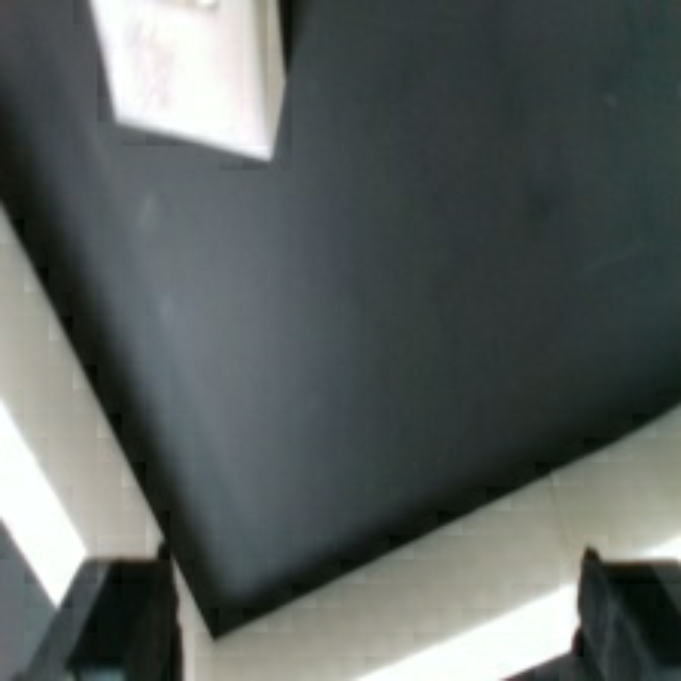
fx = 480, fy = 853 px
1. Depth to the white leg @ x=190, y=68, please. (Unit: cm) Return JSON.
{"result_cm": 11.0}
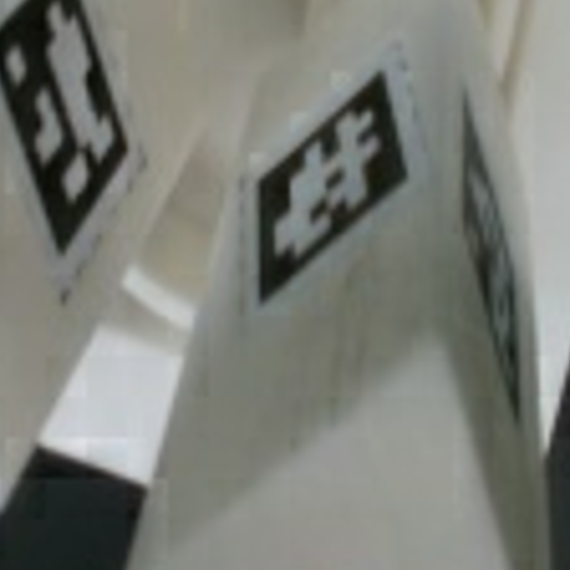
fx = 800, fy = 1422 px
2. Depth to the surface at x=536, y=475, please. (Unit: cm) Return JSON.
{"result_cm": 10.5}
